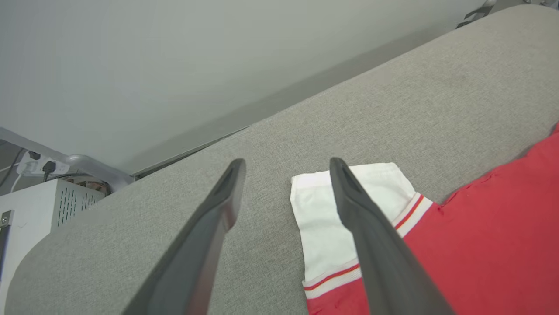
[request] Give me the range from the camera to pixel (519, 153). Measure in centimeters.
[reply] around 25.3 centimeters
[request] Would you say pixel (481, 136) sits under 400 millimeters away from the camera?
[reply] yes
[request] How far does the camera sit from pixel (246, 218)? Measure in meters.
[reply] around 0.247 meters
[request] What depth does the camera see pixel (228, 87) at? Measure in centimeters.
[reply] around 46.4 centimeters
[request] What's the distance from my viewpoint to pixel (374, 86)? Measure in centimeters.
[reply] around 33.4 centimeters
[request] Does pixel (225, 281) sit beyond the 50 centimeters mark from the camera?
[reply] no
